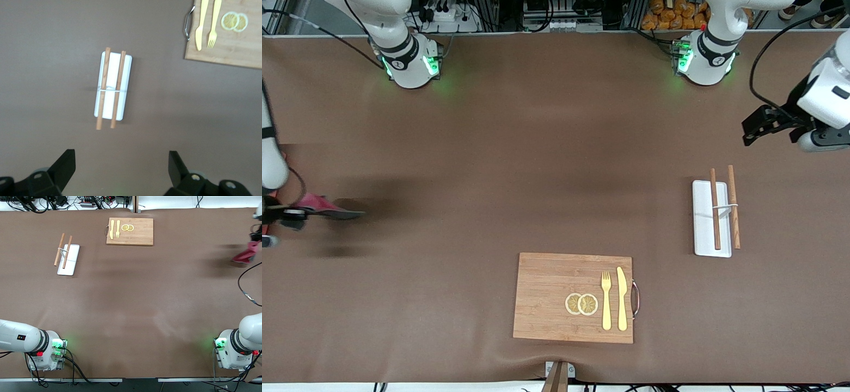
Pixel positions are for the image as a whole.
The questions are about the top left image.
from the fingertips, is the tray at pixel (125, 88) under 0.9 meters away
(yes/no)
Yes
